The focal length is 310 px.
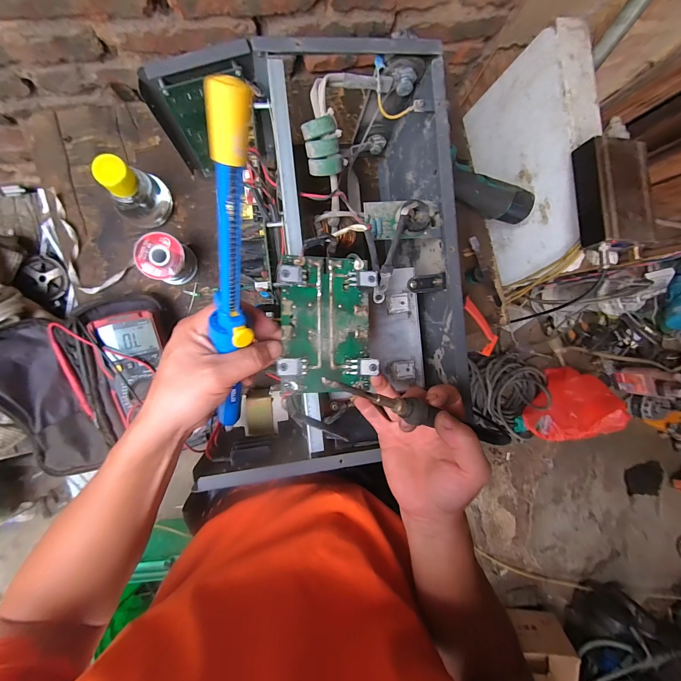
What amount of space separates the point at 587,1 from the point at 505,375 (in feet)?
3.656

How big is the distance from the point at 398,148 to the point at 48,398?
62.5 cm

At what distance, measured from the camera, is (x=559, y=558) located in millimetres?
1460

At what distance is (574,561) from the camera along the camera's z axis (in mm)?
1484

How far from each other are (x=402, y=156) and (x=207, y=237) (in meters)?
0.316

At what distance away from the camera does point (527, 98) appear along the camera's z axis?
51.0 cm

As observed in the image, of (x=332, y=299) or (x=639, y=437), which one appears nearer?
(x=332, y=299)

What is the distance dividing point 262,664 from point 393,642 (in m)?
0.102

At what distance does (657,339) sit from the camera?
4.532 feet

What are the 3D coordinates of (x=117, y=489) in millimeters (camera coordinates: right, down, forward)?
(-187, 124, 258)

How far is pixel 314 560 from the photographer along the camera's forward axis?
0.307 metres

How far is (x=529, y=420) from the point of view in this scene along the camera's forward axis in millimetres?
1343

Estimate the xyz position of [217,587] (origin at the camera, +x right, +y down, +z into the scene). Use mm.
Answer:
(-105, 207, 265)

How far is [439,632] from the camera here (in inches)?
12.58

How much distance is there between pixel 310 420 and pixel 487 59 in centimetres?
89.9

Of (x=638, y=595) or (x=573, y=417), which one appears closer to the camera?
(x=573, y=417)

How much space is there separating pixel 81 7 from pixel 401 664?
85.9 cm

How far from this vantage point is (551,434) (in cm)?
128.1

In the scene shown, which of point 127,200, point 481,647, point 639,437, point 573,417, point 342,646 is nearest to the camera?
point 342,646

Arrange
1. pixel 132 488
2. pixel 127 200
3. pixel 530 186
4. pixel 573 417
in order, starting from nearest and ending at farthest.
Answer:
pixel 132 488 → pixel 127 200 → pixel 530 186 → pixel 573 417

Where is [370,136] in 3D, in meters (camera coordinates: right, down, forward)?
(0.043, -0.307, 0.466)

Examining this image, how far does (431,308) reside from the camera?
16.33 inches
